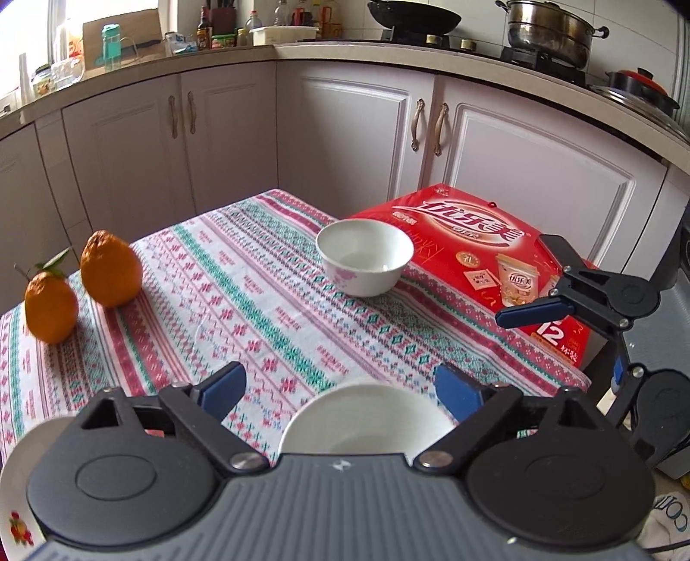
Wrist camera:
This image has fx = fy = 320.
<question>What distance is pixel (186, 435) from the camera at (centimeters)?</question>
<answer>Depth: 7.2 cm.</answer>
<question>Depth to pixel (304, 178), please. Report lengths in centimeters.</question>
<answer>I'd estimate 116.5 cm.</answer>
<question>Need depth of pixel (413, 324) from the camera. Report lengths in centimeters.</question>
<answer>34.5 cm or so.</answer>
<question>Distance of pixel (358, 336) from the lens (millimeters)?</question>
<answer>Around 329 mm.</answer>
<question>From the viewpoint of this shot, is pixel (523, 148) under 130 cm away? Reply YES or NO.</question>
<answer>YES</answer>
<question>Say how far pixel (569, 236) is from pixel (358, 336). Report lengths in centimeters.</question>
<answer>I'd say 61.9 cm.</answer>
